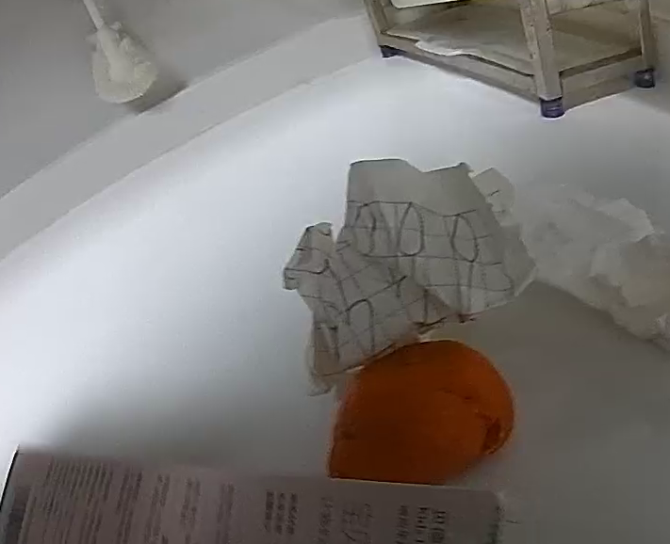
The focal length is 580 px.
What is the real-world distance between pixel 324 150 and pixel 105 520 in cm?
24.0

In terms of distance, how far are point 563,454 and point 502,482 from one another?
1.7 cm

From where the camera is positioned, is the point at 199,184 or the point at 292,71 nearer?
the point at 199,184

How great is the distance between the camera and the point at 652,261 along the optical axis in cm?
13.7

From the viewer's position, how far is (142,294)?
0.277m

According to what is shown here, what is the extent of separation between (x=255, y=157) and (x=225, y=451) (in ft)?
0.750

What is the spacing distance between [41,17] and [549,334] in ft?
1.354

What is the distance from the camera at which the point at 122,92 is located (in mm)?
409

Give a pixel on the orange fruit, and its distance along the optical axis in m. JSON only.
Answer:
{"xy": [423, 413], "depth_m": 0.129}

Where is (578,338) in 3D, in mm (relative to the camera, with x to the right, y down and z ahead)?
(72, 17, 162)

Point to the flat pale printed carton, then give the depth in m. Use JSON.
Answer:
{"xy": [160, 536], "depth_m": 0.135}

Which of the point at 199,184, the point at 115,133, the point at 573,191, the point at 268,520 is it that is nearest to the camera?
the point at 268,520

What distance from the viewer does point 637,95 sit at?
286 millimetres

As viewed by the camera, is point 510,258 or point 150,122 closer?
point 510,258

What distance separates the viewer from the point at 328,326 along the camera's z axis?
154mm

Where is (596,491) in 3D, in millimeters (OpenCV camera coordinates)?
(63, 51, 122)

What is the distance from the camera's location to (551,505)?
124 mm

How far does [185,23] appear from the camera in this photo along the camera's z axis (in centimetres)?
41.1

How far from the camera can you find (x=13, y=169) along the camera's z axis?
41.3 centimetres

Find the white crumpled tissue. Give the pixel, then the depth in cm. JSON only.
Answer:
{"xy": [668, 283], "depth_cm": 13.3}
